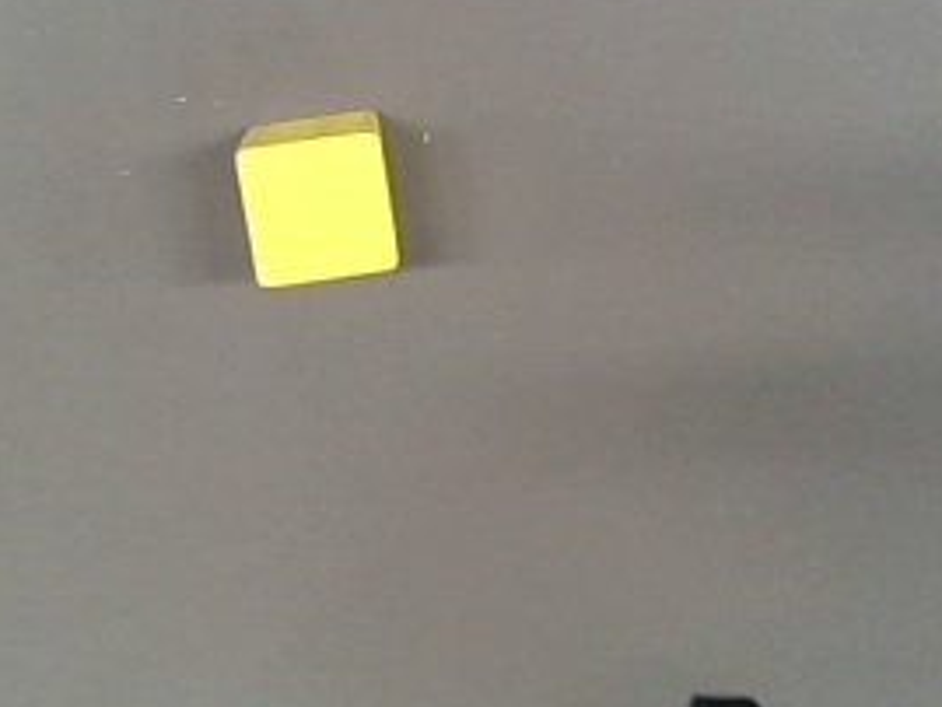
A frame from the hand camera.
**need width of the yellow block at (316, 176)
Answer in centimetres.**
approximately 4.9 cm

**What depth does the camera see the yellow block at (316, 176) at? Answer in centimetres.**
approximately 45.8 cm

